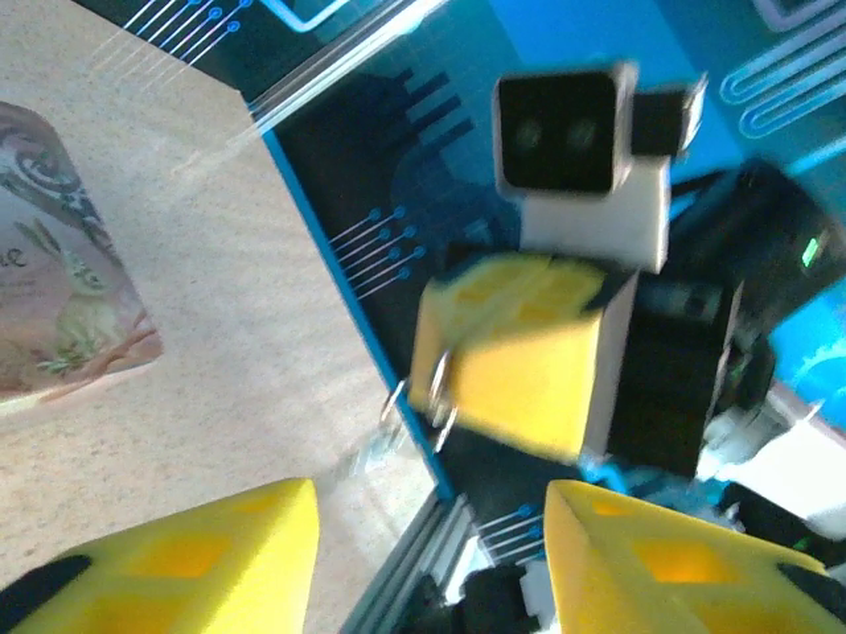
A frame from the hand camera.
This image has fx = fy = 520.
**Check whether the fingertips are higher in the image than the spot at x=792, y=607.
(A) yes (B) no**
(A) yes

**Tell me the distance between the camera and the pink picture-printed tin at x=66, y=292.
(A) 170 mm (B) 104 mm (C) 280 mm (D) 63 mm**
(C) 280 mm

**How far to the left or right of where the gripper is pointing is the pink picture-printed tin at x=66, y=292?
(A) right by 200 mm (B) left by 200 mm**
(B) left by 200 mm

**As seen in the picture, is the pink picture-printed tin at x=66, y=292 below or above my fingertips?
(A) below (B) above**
(B) above

